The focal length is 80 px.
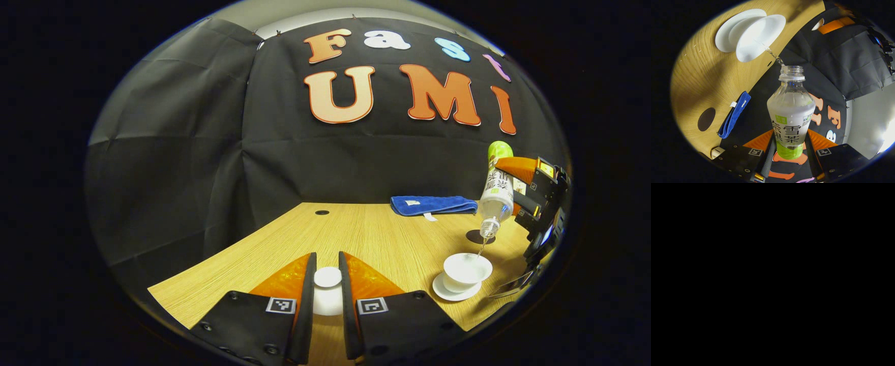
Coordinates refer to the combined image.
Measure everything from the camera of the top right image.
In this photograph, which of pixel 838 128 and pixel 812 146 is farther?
pixel 838 128

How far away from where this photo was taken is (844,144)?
45mm

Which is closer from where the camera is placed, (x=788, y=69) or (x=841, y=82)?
(x=788, y=69)

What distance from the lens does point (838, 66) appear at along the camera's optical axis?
679mm

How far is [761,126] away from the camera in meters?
0.50

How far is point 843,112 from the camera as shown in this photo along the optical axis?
867 millimetres

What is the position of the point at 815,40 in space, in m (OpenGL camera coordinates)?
(0.388, 0.592, -0.593)

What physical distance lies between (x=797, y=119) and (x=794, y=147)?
0.07 m

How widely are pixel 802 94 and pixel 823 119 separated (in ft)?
2.60

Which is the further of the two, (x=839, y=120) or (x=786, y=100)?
(x=839, y=120)

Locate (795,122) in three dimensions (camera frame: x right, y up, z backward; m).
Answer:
(0.020, -0.034, -0.072)

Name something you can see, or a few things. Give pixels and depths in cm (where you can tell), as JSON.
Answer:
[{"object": "green-and-white label", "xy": [790, 114], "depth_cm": 6.9}, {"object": "white porcelain teacup", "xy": [761, 35]}]

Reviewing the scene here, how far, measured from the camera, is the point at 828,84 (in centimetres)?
88.2

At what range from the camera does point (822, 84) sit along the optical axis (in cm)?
82.8

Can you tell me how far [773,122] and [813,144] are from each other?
0.06 metres

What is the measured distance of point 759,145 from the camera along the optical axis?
8.0 cm

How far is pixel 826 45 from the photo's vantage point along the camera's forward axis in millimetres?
582

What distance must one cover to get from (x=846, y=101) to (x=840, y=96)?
1.143 feet
